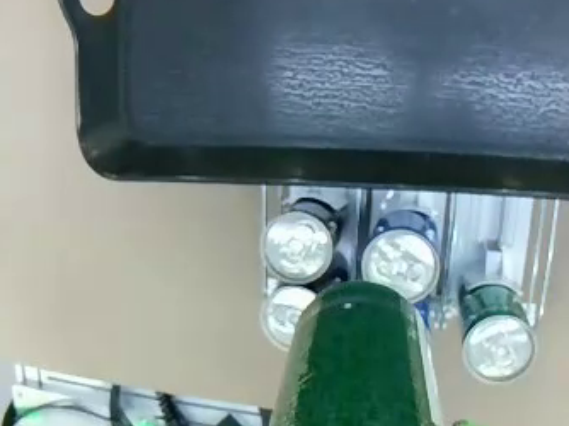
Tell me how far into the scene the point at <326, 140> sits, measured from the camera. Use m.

Approximately 0.357 m.

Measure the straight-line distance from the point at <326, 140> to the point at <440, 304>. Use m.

Straight line: 0.238 m.

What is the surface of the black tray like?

It looks smooth in places, with patches of bumpy, rippled texture where light reflects.

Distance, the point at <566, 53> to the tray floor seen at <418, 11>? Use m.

Roughly 0.087 m in a straight line.

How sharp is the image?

The image is rather soft and slightly blurry, with low fine detail.

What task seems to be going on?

Picking up or placing small flashlights

